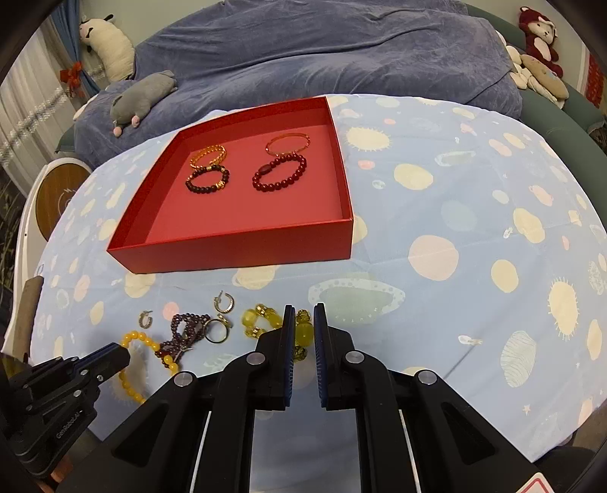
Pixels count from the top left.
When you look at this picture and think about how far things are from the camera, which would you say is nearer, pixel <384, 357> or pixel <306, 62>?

pixel <384, 357>

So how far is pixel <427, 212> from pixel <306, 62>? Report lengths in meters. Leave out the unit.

0.908

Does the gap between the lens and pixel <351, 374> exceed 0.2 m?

No

